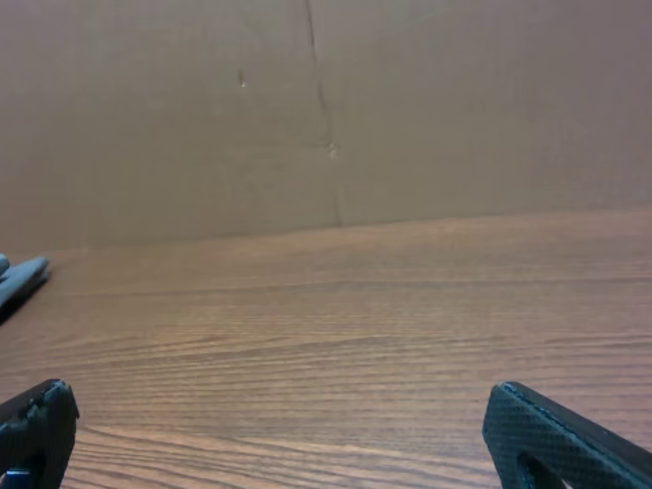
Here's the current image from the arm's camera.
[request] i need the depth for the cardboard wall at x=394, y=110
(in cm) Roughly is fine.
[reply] 56
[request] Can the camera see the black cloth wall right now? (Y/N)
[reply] N
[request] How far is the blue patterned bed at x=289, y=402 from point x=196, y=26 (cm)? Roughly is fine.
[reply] not in frame
